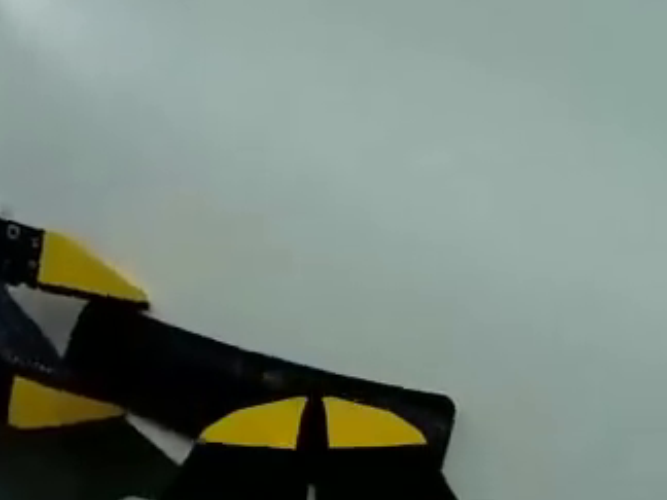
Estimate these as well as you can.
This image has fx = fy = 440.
The remote control located at x=202, y=377 sits 150 millimeters from the camera.
The camera sees the spot at x=600, y=243 at a depth of 139 millimeters.
Going straight from the spot at x=630, y=375 to the remote control located at x=202, y=377 covers 155 millimeters.
Relative to the camera, the spot at x=97, y=466 sits at a depth of 149 millimeters.
Comparing the spot at x=565, y=19 and the spot at x=630, y=375, the smaller distance from the camera belongs to the spot at x=630, y=375.
